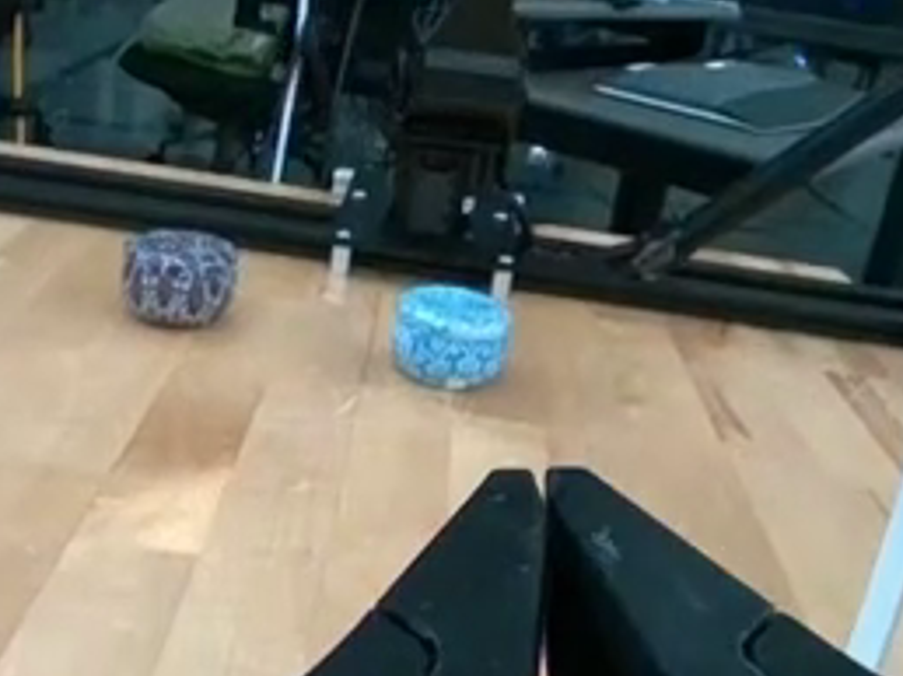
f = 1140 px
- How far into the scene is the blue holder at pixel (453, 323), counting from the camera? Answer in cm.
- 59.4 cm
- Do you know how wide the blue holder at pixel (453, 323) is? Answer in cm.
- 6.1 cm
